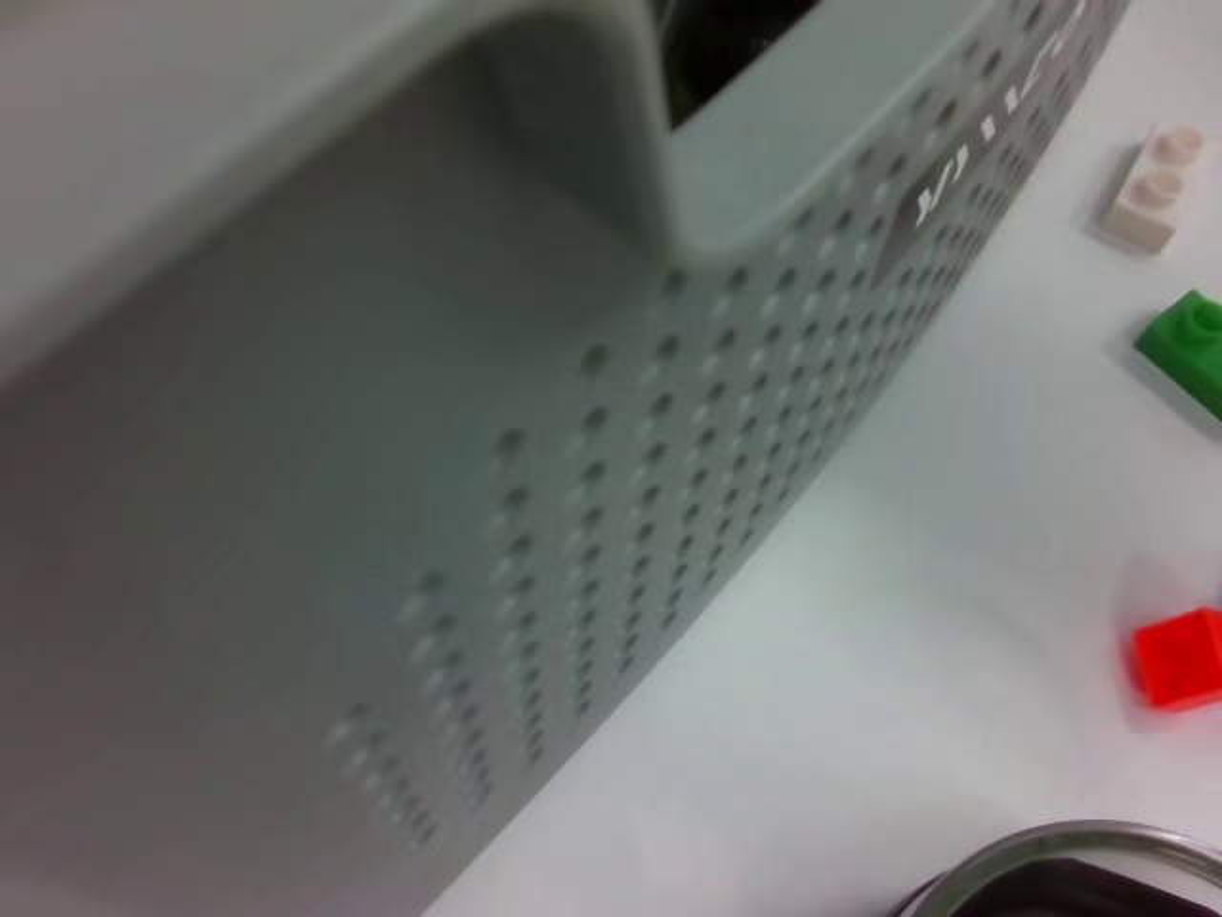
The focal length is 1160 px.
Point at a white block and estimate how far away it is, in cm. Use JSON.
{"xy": [1156, 195], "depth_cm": 26.9}
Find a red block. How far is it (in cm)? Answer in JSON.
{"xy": [1177, 650], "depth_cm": 22.1}
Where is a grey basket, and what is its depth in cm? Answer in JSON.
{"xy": [384, 486], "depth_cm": 8.0}
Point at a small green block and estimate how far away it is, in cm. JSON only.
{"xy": [1180, 342], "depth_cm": 25.6}
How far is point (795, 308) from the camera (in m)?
0.132
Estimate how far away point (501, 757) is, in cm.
16.4
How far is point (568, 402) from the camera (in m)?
0.096
